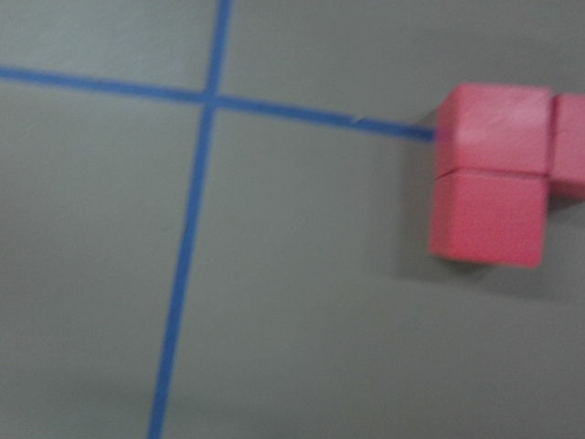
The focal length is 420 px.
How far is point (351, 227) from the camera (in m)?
0.290
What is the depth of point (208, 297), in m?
0.297
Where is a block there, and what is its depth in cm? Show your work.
Position in the image: (488, 219)
Endpoints: (484, 263), (492, 173)
Size in the image = √((492 - 484)² + (263 - 173)²) = 90 px
Actual size ≈ 5.1 cm
Depth = focal length · actual size / size in the image = 420 · 5.1 / 90 = 23.8 cm
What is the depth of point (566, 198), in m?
0.276
